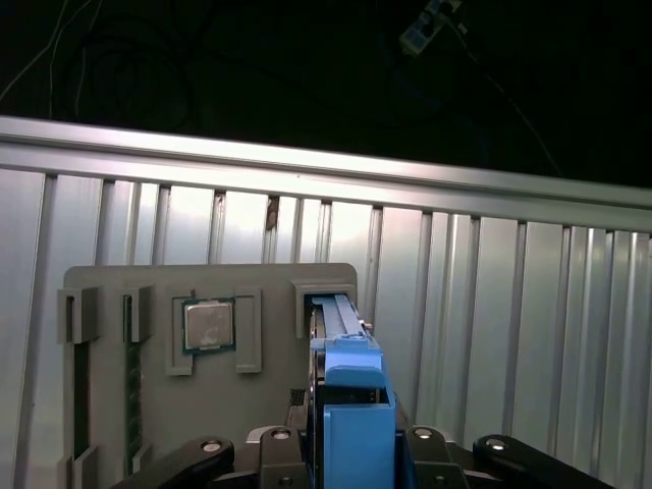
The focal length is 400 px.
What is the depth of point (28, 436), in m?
0.28
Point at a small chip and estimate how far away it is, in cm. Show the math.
Position in the image: (209, 318)
Edges: (184, 325), (231, 325)
Size in the image = 231 - 184 = 47 px
True size ≈ 3.1 cm
Distance = focal length · true size / size in the image = 400 · 3.1 / 47 = 26.4 cm
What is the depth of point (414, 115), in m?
1.16
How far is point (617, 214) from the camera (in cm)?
32.9
